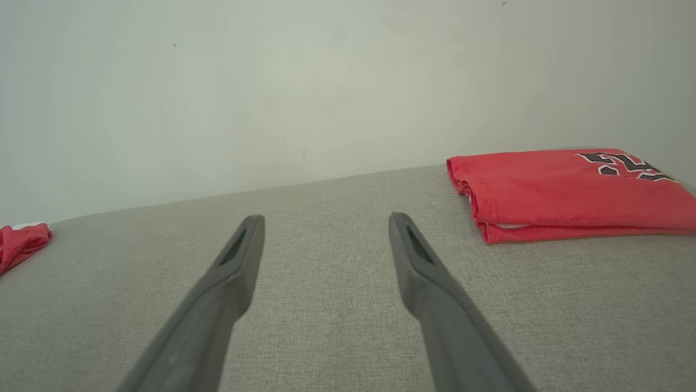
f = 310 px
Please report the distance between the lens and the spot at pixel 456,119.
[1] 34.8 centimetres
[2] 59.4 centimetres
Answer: [2]
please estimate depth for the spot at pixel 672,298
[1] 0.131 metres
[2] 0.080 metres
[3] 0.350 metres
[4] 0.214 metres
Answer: [4]
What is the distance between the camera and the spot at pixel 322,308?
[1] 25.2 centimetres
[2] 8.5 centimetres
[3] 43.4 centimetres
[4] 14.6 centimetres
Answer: [1]
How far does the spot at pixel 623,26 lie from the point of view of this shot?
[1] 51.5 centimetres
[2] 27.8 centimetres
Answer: [1]
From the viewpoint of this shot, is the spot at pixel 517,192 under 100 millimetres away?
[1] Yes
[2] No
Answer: [2]
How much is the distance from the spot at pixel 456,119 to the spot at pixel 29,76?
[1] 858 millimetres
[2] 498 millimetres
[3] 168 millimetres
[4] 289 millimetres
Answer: [1]
